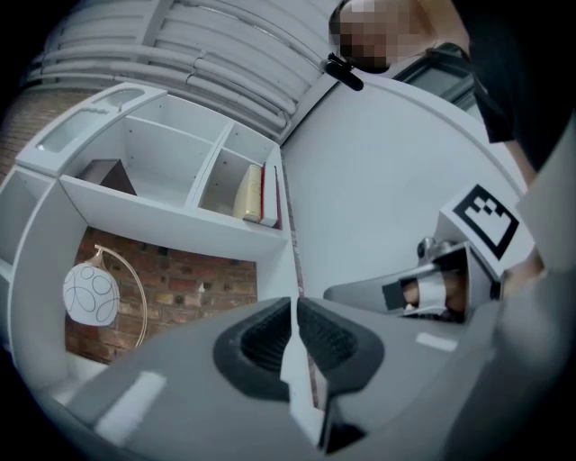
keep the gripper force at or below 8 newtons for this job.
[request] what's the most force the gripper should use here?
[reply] it should use no more than 8 newtons.
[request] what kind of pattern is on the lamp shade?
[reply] it has dark looping outlines of rounded shapes on a white background.
[request] Would you say the white shelf at pixel x=171, y=212 is behind the point at x=379, y=127, depth-wise, from the camera's view? Reply YES or NO.
[reply] NO
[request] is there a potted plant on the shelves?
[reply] no, there's no potted plant on the shelves.
[request] Work out how far the white shelf at pixel x=171, y=212 is from the point at x=310, y=120. Reply in plain English.
[reply] Measured in 3D, the distance from the white shelf at pixel x=171, y=212 to the point at x=310, y=120 is 1512mm.
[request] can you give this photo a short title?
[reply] gripper facing a white shelving unit
